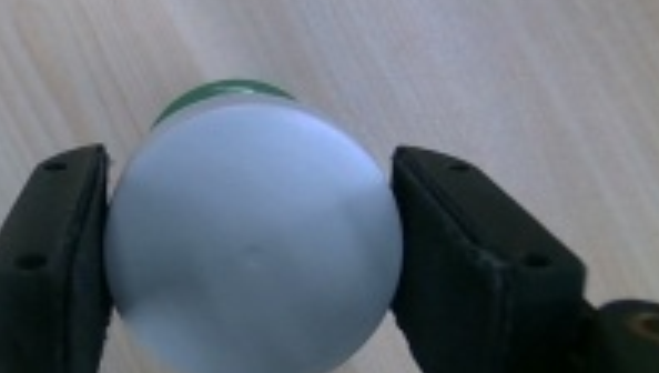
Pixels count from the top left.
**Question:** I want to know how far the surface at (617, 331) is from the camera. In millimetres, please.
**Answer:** 73

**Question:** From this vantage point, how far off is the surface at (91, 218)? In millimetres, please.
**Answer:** 85

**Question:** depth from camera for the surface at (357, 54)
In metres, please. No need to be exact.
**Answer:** 0.20

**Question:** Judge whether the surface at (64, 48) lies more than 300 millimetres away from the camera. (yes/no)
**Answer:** no

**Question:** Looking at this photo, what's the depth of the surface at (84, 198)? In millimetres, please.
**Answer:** 85

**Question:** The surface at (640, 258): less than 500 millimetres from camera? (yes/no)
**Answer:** yes

